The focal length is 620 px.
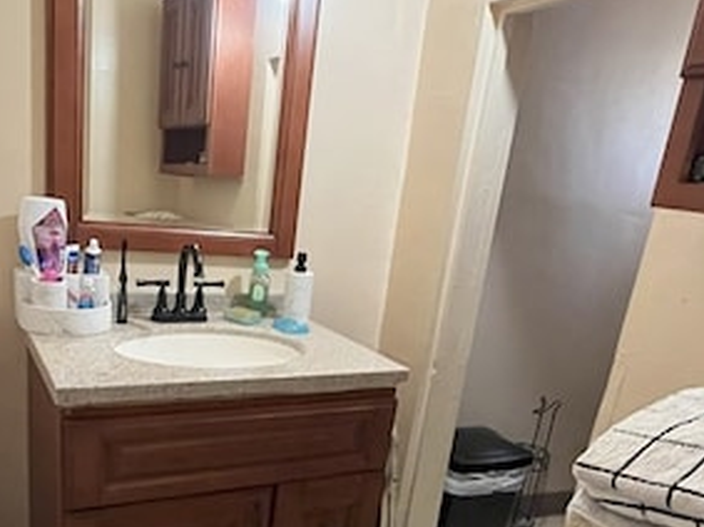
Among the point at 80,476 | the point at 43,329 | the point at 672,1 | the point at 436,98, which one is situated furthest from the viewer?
the point at 672,1

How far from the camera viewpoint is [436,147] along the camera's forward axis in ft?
6.08

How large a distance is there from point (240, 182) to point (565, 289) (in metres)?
1.37

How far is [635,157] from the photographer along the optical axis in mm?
2425

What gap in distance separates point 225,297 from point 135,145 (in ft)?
1.45

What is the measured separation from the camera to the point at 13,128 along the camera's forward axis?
4.61ft

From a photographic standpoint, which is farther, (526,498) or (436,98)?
(526,498)

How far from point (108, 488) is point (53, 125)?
0.85 m

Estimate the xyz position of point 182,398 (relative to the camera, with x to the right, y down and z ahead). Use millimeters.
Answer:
(-316, 254, 1091)

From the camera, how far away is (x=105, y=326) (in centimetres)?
136

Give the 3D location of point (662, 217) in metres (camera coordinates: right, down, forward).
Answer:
(0.56, -0.06, 1.27)

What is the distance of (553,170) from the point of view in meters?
2.37

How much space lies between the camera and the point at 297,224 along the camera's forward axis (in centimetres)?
179

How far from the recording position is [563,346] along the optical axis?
98.6 inches

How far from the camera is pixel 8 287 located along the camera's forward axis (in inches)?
56.3

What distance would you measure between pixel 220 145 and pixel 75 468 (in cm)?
94

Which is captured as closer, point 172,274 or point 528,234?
point 172,274

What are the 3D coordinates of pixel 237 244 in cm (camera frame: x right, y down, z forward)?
(-32, -3, 169)

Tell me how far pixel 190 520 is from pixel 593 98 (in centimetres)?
194

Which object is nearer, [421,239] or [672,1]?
[421,239]

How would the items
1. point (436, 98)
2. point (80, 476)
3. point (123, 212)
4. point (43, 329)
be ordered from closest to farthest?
point (80, 476), point (43, 329), point (123, 212), point (436, 98)

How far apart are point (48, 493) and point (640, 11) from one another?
228 centimetres

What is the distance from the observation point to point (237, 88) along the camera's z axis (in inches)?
65.7
